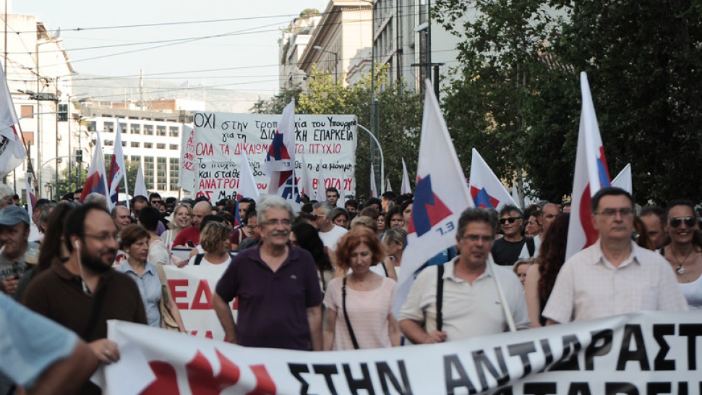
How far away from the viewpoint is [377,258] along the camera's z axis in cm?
684

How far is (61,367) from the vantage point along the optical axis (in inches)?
111

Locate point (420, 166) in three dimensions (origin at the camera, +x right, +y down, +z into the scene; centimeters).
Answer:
(37, -17, 623)

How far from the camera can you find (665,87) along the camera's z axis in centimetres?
2124

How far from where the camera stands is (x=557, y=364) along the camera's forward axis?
5.23 m

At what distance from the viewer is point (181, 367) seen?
488cm

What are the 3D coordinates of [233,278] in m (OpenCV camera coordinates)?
(-0.64, 0.44, 6.30)

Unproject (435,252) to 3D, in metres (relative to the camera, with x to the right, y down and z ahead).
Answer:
(0.45, 0.29, 6.13)

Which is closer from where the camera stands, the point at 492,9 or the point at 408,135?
the point at 492,9

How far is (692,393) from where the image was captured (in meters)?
5.24

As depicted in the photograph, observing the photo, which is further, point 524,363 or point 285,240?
point 285,240

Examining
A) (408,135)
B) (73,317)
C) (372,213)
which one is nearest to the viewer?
(73,317)

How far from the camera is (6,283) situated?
6.26 meters

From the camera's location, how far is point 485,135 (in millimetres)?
34648

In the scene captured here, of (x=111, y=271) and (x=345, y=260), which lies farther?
(x=345, y=260)

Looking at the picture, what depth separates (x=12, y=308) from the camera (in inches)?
106

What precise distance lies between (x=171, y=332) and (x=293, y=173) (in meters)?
10.6

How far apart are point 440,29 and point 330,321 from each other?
57632 mm

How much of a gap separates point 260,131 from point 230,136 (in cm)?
61

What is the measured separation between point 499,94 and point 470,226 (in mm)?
28669

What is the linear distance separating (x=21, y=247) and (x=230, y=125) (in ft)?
55.7

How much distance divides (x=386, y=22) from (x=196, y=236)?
62377mm

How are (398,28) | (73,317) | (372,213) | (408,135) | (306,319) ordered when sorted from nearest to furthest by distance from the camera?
(73,317), (306,319), (372,213), (408,135), (398,28)
